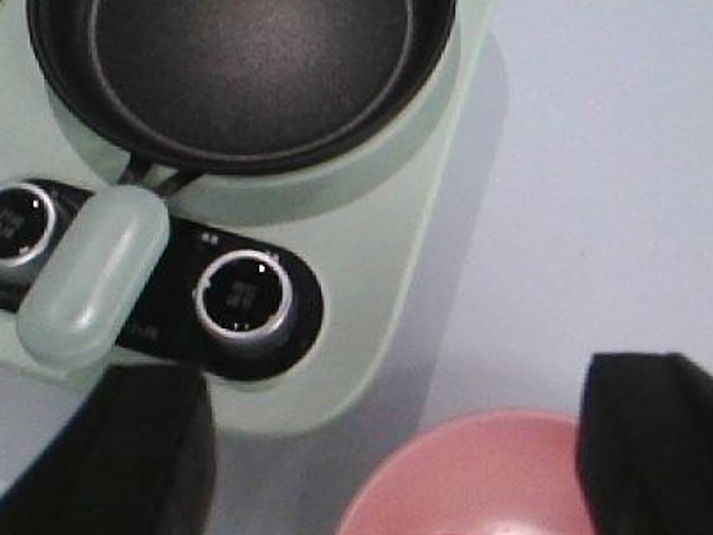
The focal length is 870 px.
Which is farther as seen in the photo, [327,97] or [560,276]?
[560,276]

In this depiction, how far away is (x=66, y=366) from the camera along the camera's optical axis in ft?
0.869

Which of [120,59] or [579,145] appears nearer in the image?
[120,59]

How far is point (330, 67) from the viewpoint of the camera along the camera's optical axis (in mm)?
337

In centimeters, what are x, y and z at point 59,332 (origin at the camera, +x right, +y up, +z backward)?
(-8.8, -1.9, -26.2)

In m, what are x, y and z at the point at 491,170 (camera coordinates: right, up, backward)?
(0.061, 0.044, -0.388)

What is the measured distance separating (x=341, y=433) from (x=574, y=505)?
9.1 centimetres

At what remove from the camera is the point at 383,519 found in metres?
0.305

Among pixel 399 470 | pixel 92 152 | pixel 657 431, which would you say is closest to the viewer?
pixel 657 431

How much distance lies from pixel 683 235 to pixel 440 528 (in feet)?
0.540

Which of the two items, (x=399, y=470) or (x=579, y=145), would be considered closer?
(x=399, y=470)

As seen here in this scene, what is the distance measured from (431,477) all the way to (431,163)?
0.367 feet

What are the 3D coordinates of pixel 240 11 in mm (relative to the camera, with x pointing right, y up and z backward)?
(-47, 104, -347)

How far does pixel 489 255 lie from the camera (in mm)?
375

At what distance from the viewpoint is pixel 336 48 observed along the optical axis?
0.341 metres

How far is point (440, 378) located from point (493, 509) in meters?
0.055

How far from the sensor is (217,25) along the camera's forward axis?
0.345 m

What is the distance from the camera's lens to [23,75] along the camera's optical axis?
13.18 inches

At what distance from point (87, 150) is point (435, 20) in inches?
5.52

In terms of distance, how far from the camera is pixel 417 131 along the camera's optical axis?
1.070ft

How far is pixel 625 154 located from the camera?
1.283ft

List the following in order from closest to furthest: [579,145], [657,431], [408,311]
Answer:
[657,431], [408,311], [579,145]

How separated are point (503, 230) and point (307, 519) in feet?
0.471
